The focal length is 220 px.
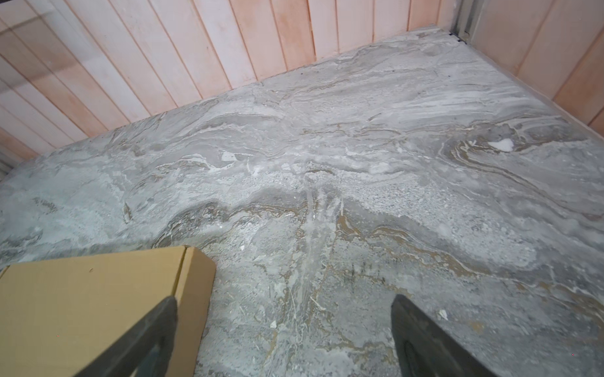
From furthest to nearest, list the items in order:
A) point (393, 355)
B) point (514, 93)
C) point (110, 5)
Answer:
point (110, 5) → point (514, 93) → point (393, 355)

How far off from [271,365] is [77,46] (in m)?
0.64

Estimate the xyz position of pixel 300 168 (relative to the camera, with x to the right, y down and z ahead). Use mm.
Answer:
(-4, -26, 310)

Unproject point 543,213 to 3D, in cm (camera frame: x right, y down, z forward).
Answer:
(21.3, 2.0, 21.8)

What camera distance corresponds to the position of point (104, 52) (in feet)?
1.37

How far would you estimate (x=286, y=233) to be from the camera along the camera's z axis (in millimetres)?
258

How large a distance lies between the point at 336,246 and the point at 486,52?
453 mm

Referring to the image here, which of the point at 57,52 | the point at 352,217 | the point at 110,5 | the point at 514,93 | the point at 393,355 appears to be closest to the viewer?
the point at 393,355

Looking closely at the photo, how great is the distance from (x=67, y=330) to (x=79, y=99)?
533 millimetres

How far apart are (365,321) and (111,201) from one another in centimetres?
43.2

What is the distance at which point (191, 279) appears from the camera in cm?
20.4

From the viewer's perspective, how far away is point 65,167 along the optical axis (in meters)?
0.48

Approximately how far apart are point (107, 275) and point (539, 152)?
0.47 meters

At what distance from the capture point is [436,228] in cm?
22.8

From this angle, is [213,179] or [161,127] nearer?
[213,179]

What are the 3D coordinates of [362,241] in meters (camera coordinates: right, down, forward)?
(0.061, 0.051, 0.236)

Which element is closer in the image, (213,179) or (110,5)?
(213,179)

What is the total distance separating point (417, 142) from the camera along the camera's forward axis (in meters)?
0.29

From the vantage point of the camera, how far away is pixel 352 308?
20.4 cm

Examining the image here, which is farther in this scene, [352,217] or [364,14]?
[364,14]

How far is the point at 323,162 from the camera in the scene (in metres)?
0.31

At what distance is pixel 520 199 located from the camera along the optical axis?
0.23 meters

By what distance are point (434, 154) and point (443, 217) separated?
3.16 inches
